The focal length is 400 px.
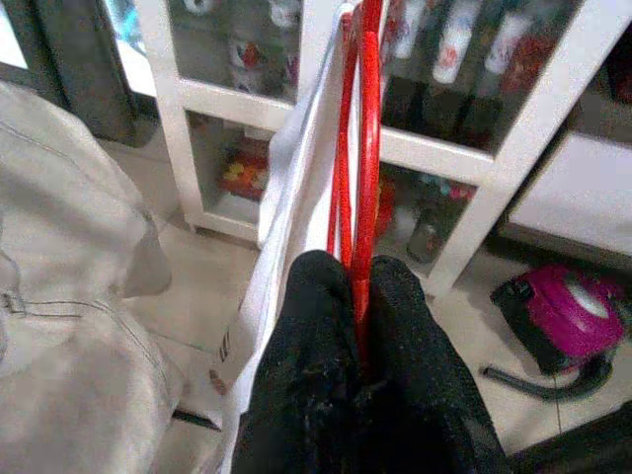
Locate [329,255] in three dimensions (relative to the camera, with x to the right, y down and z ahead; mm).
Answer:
(3, 5, 87)

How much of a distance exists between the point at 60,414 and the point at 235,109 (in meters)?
0.626

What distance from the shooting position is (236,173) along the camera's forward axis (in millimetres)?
1038

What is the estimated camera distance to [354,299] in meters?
0.081

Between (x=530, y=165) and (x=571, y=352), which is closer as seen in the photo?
(x=530, y=165)

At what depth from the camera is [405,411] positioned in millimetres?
61

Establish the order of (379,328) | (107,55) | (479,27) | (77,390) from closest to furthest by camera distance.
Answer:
1. (379,328)
2. (77,390)
3. (479,27)
4. (107,55)

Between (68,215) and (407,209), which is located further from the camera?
(407,209)

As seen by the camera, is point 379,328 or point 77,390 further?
point 77,390

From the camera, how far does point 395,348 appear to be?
6.7cm

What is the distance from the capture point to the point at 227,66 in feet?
2.494

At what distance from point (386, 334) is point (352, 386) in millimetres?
13

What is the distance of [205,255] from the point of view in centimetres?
103.7

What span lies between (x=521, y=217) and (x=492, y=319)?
0.378 metres

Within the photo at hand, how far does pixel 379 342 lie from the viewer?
0.072 meters

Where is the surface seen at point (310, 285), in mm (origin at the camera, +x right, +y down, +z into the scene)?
(-1, 10, 77)

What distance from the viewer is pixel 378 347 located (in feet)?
0.234

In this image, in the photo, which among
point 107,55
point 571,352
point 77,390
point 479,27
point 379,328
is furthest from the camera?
point 107,55

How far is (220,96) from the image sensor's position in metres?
0.750

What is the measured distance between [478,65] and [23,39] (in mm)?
1030

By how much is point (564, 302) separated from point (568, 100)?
1.527ft

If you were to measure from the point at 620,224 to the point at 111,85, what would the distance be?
1.235 metres

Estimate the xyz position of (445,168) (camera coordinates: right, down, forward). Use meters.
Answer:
(0.226, -0.111, 0.692)
